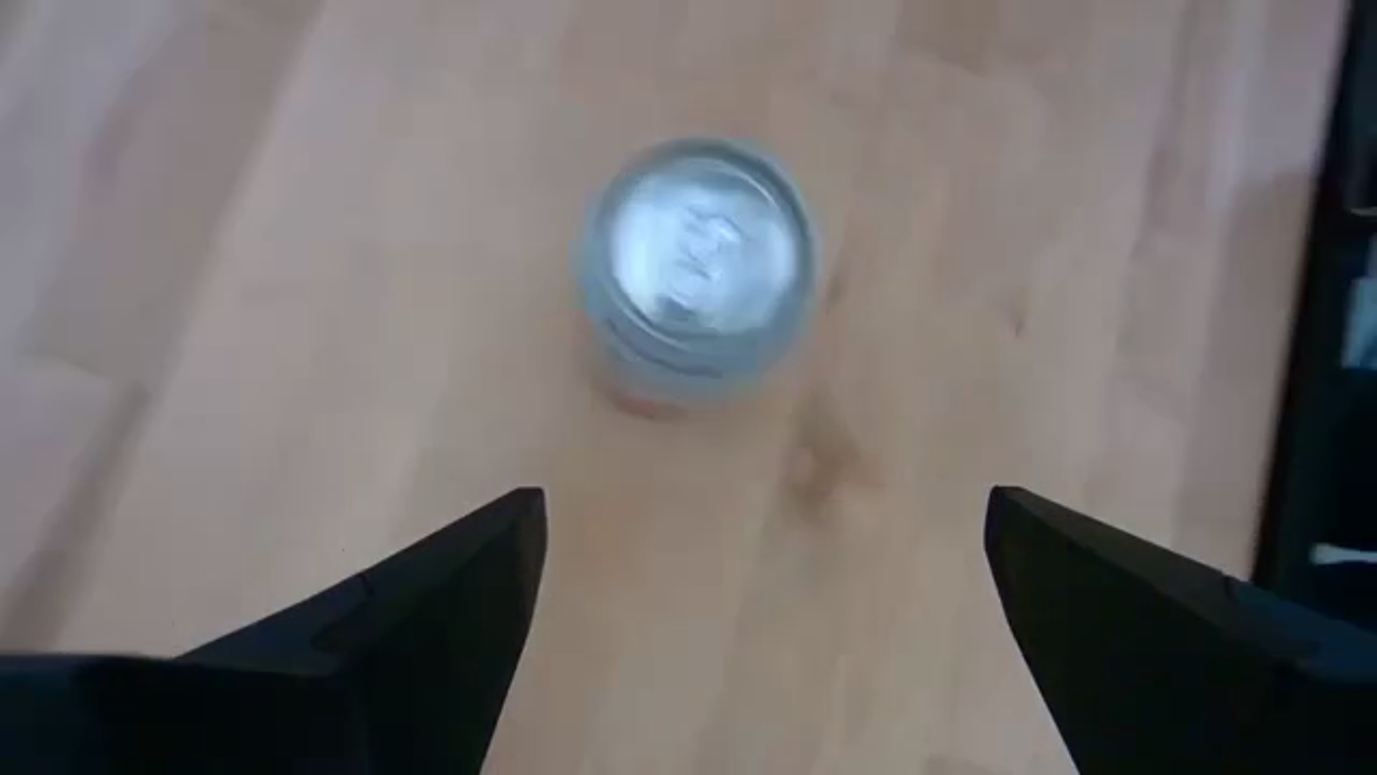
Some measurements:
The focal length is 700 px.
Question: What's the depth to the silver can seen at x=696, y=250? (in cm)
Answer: 17.1

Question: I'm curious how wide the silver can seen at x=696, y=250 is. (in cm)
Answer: 6.2

